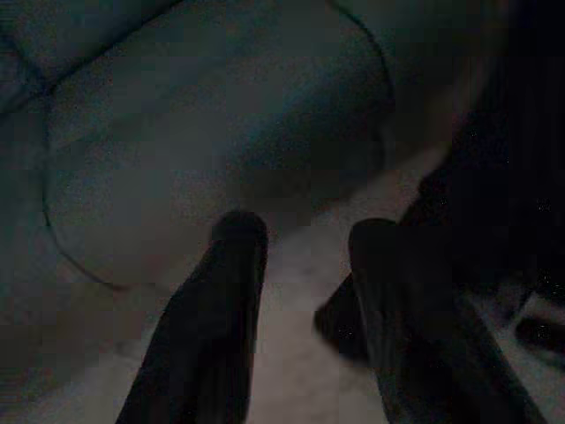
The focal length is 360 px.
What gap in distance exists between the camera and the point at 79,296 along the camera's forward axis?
0.512 meters

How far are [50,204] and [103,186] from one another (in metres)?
0.078

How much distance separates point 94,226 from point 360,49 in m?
0.421

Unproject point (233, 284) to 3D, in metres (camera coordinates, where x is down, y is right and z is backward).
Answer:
(0.013, -0.010, -0.066)

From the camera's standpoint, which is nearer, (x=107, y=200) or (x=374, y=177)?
(x=107, y=200)

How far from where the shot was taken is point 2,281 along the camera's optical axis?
46.8 cm

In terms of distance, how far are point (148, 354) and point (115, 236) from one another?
1.558ft

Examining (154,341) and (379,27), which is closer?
(154,341)

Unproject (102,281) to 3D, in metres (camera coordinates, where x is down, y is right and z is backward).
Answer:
(0.099, -0.264, -0.516)

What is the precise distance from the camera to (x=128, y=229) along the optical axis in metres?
0.487

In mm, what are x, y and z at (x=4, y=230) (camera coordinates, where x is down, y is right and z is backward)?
(23, -381, -483)

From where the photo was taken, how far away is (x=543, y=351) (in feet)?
1.827

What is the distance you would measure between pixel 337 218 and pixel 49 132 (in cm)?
57.3

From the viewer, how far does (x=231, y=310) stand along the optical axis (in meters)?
0.061

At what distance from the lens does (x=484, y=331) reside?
0.063m

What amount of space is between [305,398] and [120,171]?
497 millimetres

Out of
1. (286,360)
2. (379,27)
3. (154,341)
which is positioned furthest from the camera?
(286,360)

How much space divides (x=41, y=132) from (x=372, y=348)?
0.720 metres

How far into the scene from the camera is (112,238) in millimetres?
485

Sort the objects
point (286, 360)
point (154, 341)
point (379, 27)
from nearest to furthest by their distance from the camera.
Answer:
point (154, 341)
point (379, 27)
point (286, 360)

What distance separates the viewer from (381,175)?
805mm

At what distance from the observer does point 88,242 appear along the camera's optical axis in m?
0.478
